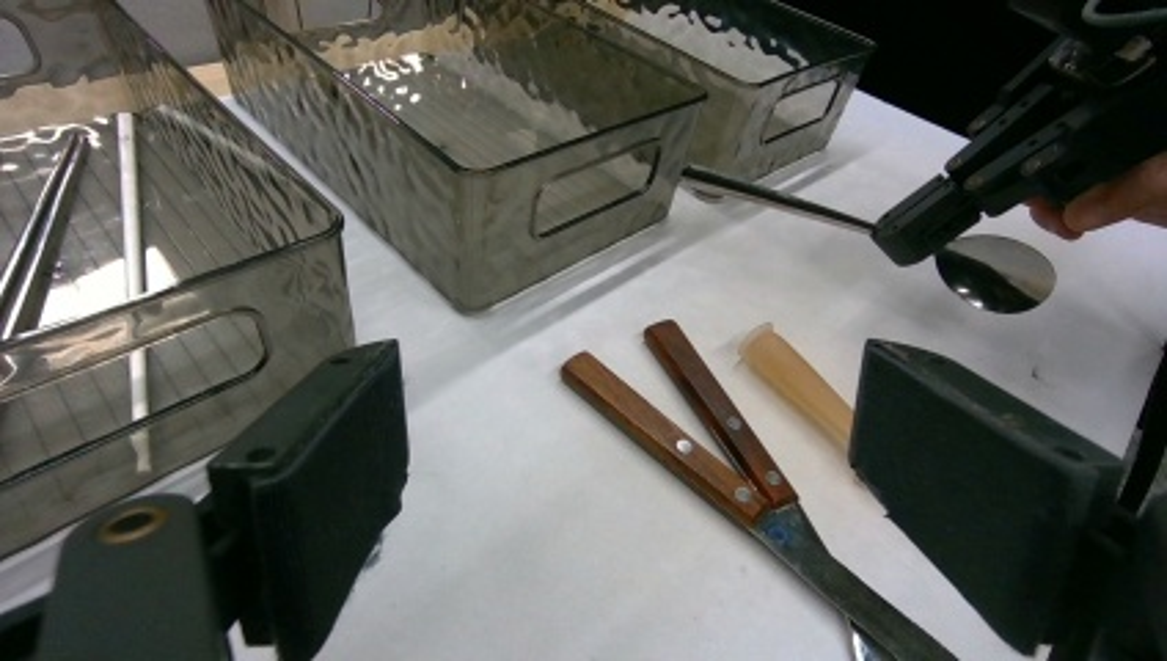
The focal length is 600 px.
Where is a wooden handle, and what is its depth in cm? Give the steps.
Position in the image: (590, 378)
Edges: (567, 361), (757, 516)
Apparent span = sqrt((757 - 567)^2 + (516 - 361)^2) = 245 px
Actual span ≈ 9.6 cm
Depth = focal length * actual span / apparent span = 600 * 9.6 / 245 = 23.5 cm
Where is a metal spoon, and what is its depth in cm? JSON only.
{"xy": [997, 274], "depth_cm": 28.5}
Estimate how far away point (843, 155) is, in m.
0.449
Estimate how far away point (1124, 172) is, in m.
0.230
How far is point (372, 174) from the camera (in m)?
0.280
